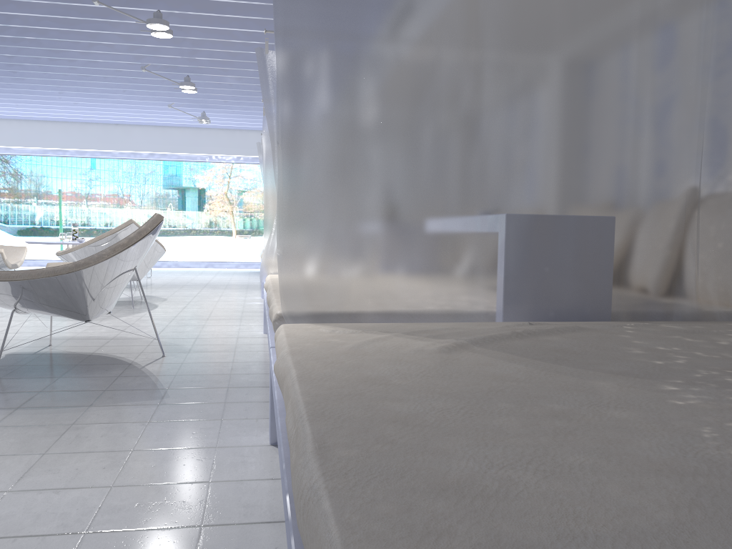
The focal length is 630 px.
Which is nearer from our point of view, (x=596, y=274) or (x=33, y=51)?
(x=596, y=274)

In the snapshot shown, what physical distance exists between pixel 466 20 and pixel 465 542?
1.86 metres

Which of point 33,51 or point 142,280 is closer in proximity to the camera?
point 33,51

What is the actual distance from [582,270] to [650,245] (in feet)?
0.90

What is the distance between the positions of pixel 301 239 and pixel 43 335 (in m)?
2.66

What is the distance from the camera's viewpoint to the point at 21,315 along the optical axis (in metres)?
4.82

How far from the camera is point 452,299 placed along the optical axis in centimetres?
214

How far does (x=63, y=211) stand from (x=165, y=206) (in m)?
1.91

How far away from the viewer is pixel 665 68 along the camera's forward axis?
87.1 inches

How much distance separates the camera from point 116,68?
709cm

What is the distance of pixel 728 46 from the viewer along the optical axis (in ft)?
7.31

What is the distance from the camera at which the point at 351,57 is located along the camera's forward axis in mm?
2025

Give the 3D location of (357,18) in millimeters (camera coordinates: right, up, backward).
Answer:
(-26, 819, -2027)

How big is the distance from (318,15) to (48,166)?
39.3 feet

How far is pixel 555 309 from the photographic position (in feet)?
7.22

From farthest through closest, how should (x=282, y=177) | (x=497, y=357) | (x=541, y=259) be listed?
(x=541, y=259) → (x=282, y=177) → (x=497, y=357)

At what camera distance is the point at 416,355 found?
1.38 metres

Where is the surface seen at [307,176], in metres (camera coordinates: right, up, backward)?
(-0.19, 0.32, -2.04)

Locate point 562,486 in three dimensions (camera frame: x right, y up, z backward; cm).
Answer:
(21, -23, -68)

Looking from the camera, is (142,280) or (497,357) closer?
(497,357)

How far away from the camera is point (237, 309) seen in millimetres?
5475

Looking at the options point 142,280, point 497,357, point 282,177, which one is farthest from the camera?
point 142,280

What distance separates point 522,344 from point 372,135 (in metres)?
0.88
